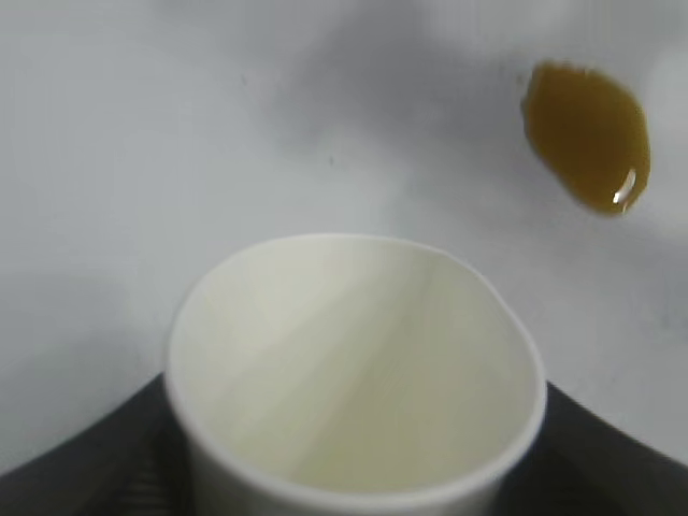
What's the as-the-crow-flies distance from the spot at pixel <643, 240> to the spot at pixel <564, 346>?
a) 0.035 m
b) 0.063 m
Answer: b
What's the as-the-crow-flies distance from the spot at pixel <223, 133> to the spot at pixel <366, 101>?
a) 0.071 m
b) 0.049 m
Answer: a
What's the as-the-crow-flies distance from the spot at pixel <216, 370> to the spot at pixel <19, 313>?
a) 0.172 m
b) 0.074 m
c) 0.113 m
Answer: a
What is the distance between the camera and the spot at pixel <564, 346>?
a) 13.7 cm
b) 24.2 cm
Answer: b
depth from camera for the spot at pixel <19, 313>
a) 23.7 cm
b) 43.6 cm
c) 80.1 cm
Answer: a
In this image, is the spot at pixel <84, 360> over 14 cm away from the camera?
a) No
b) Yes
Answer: b
